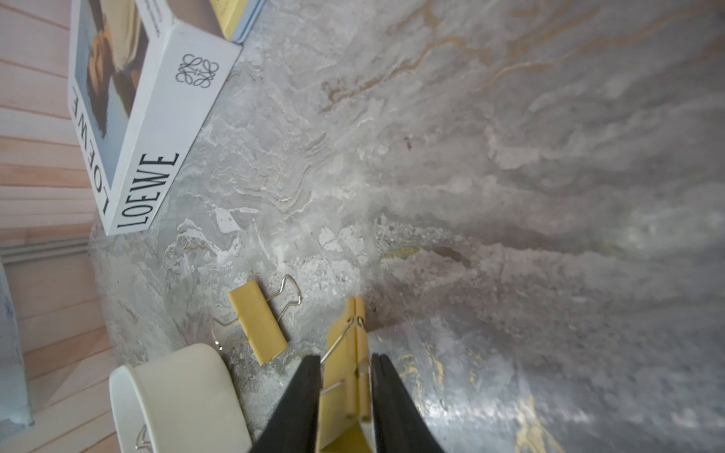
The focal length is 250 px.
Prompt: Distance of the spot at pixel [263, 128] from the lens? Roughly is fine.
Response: Approximately 6 inches.

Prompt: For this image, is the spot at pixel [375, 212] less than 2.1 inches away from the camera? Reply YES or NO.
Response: NO

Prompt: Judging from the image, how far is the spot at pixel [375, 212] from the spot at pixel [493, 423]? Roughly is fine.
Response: The distance is about 4 inches.

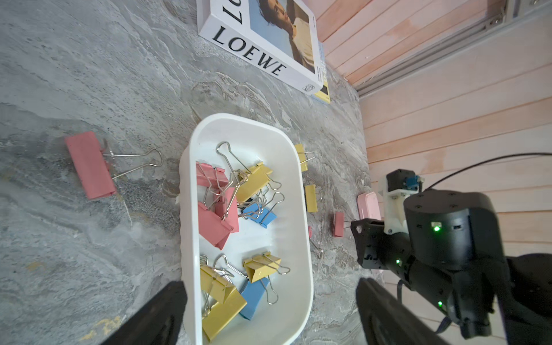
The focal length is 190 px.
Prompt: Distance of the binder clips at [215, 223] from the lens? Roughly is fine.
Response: Approximately 8 inches.

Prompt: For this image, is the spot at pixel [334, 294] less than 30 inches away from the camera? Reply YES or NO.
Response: YES

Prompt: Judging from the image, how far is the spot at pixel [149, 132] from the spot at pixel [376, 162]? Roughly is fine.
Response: The distance is about 27 inches.

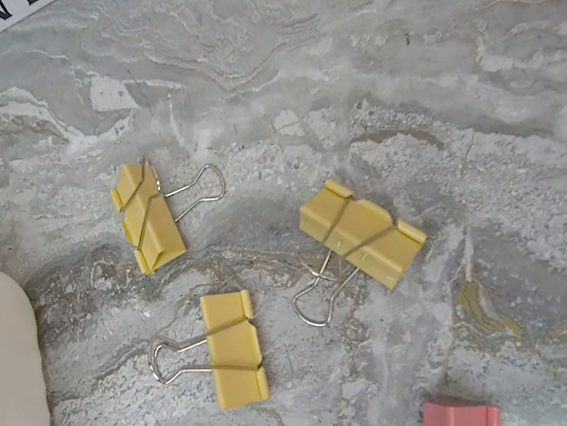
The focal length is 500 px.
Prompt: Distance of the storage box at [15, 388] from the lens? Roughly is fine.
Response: Approximately 9 inches.

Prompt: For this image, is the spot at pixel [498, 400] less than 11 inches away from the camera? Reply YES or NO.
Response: YES

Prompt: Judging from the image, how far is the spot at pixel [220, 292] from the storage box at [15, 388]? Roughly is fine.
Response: The distance is about 5 inches.

